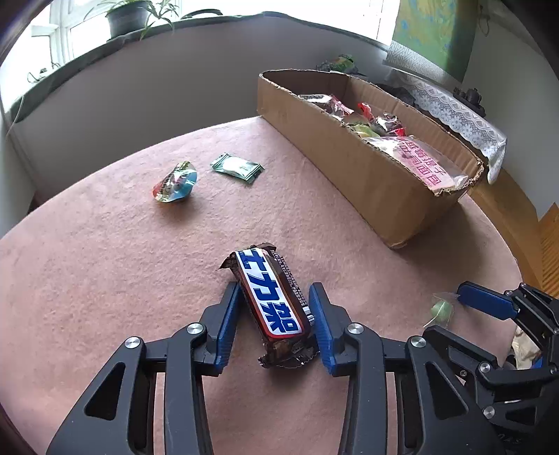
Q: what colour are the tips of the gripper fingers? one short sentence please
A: the fingertips are blue.
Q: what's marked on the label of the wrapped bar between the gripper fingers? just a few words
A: big white lettering on blue
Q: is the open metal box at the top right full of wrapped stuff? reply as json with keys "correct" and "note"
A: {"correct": false, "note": "the open box with wrapped things in it is cardboard, not metal"}
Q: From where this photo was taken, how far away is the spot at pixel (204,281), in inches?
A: about 5.0in
